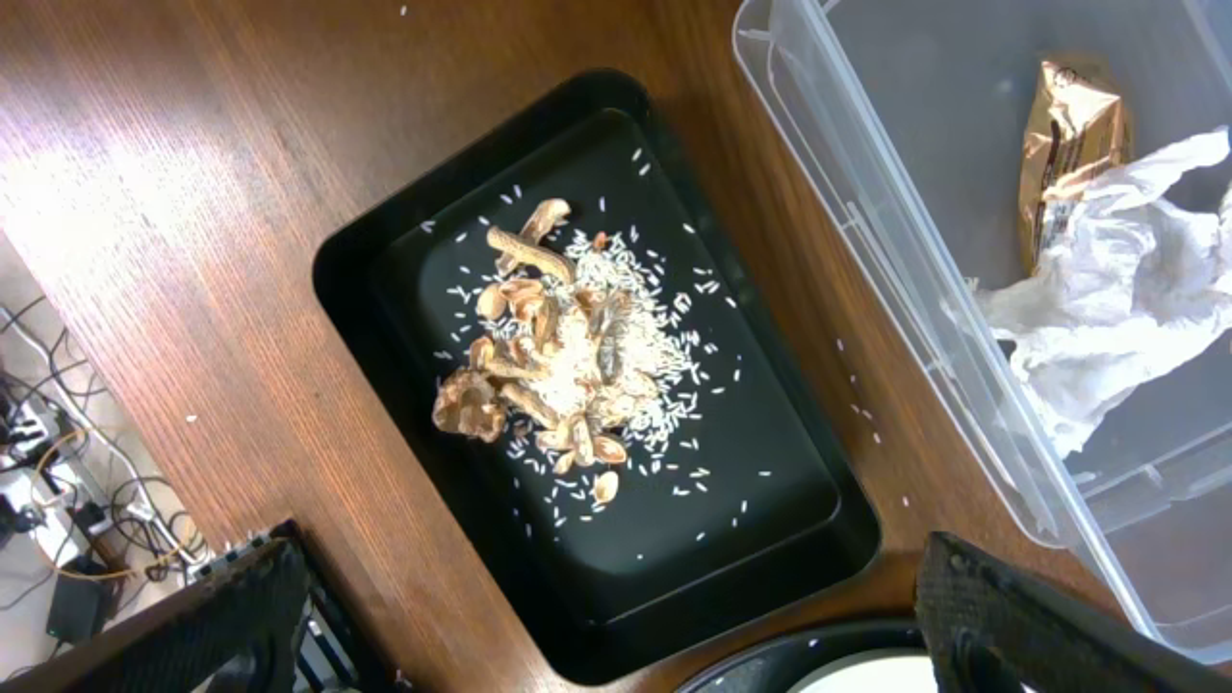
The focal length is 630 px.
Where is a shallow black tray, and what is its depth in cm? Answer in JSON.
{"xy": [626, 586], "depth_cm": 36.3}
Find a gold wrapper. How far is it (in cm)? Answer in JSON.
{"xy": [1080, 126], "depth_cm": 26.6}
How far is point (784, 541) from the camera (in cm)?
34.8
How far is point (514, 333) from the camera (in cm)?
33.8
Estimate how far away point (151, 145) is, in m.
0.345
